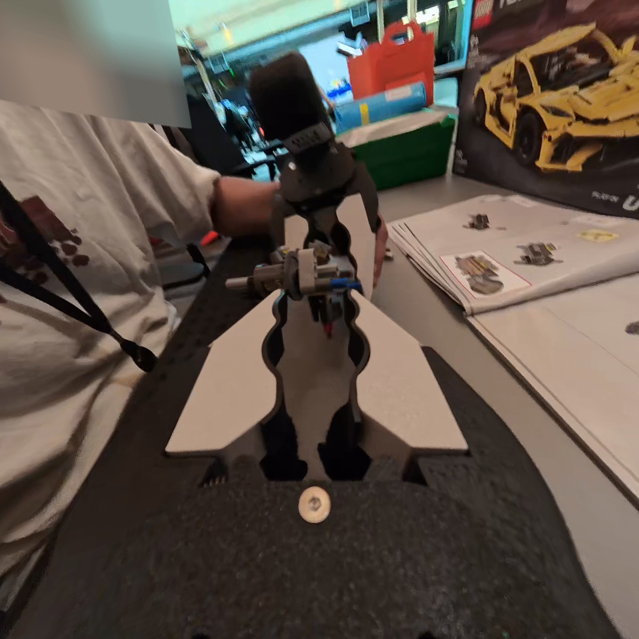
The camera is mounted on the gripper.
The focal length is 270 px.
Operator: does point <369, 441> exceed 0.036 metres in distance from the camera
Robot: Yes.
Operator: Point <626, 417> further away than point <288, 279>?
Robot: Yes.
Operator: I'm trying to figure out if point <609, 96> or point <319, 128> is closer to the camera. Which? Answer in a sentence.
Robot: Point <319, 128> is nearer the lens.
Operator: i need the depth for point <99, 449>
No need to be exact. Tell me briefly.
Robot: 0.27 metres, roughly.
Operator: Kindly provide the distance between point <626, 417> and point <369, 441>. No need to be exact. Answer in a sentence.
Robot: I'd say 0.21 metres.
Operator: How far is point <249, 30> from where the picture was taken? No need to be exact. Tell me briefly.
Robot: Roughly 4.81 metres.
